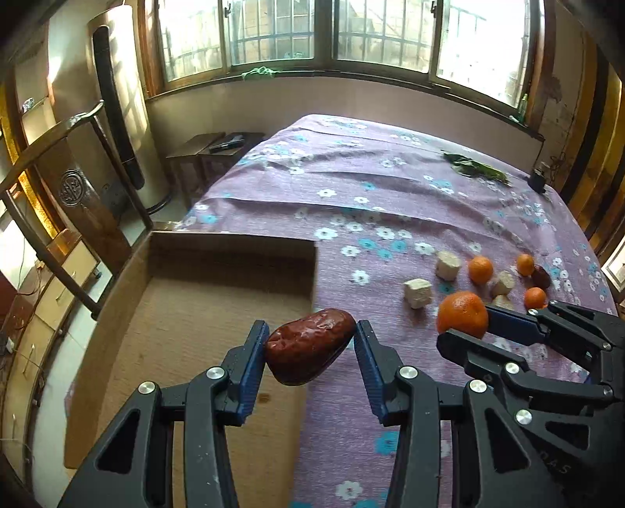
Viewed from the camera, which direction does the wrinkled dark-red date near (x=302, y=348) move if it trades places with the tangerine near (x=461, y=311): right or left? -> Right.
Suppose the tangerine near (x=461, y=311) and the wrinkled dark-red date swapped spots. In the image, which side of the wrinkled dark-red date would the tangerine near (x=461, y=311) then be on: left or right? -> Left.
